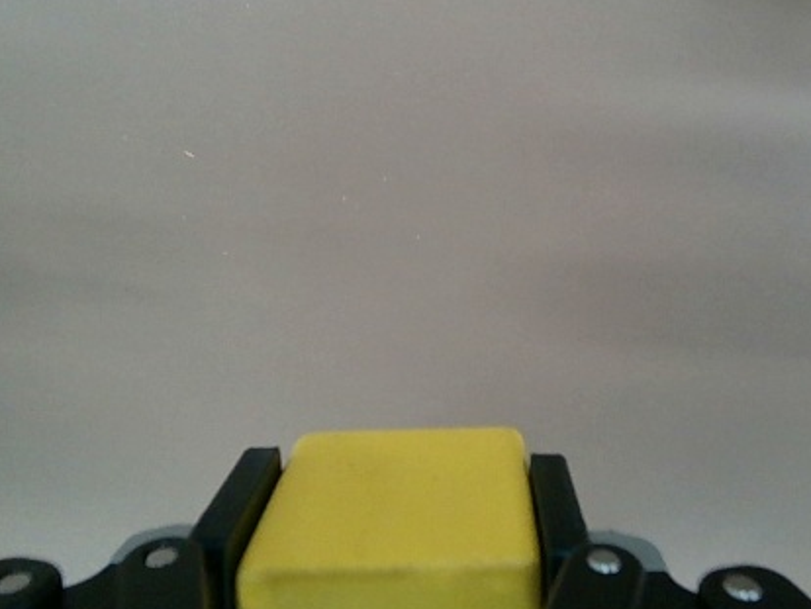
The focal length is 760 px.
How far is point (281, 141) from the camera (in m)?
0.47
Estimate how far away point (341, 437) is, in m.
0.16
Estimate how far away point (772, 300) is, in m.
0.52
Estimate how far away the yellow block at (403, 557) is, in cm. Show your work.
Physical size: about 4.7 cm
Endpoints: (245, 557), (537, 557)
Apparent size = 537 - 245 = 292 px
Depth = focal length * physical size / apparent size = 760 * 4.7 / 292 = 12.2 cm
